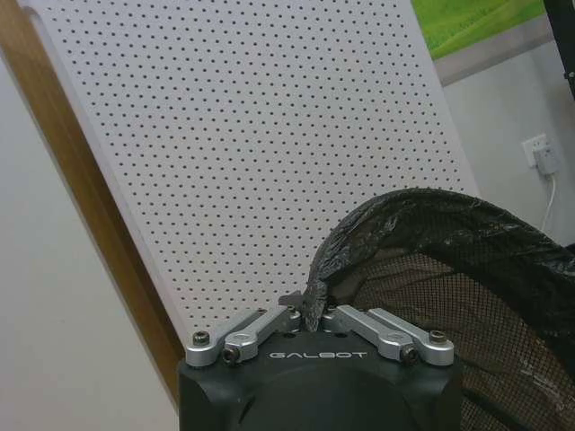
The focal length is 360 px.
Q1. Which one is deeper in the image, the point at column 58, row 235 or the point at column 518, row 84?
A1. the point at column 518, row 84

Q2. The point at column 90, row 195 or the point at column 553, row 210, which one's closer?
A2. the point at column 90, row 195

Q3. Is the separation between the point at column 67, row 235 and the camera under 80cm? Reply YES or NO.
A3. YES

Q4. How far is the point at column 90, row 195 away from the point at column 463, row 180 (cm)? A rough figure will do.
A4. 62cm

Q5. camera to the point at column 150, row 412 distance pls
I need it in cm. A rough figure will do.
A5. 60cm

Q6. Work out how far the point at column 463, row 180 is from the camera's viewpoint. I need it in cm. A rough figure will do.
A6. 57cm

